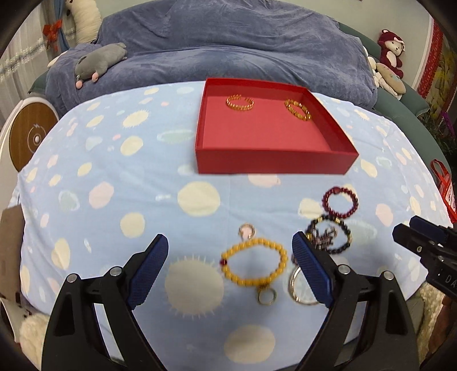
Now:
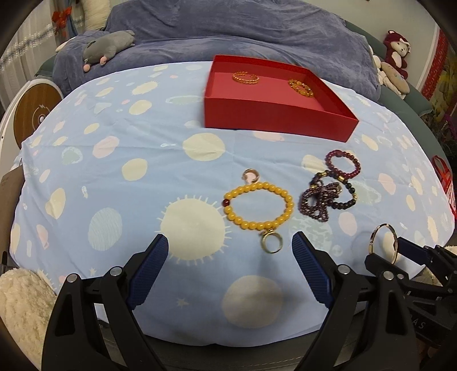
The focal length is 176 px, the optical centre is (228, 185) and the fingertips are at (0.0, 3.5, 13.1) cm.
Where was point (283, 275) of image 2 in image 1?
[276, 322]
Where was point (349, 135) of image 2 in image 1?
[348, 168]
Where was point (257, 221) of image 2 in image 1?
[252, 278]
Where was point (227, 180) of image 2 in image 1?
[223, 237]
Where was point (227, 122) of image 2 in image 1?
[221, 168]
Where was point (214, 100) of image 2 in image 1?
[207, 151]
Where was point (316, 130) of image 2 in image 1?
[314, 167]
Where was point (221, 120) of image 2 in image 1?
[214, 166]
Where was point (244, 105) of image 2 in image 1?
[237, 153]
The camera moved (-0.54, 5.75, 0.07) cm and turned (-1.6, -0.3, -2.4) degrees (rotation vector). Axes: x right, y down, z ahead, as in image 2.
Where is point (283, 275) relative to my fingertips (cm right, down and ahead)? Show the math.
Same point in image 1: (276, 322)
Lens distortion: too large to triangulate
Estimated depth ≈ 13.5 cm
Right of the camera ≈ 4.8 cm
Down from the camera ≈ 7.9 cm
From the fingertips = (right, down, depth) - fingertips = (4.8, 7.9, 13.5) - (0.0, 3.5, 13.1) = (4.8, 4.4, 0.4) cm
Is that point where the fingertips would close? no
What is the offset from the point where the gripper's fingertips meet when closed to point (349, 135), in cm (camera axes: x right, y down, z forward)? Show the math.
Same point in image 1: (348, 168)
Lens distortion: too large to triangulate
Estimated depth ≈ 23.6 cm
Right of the camera ≈ 20.1 cm
Down from the camera ≈ -8.3 cm
From the fingertips = (right, down, depth) - fingertips = (20.1, -8.3, 23.6) - (0.0, 3.5, 13.1) = (20.1, -11.8, 10.5) cm
Is that point where the fingertips would close? no
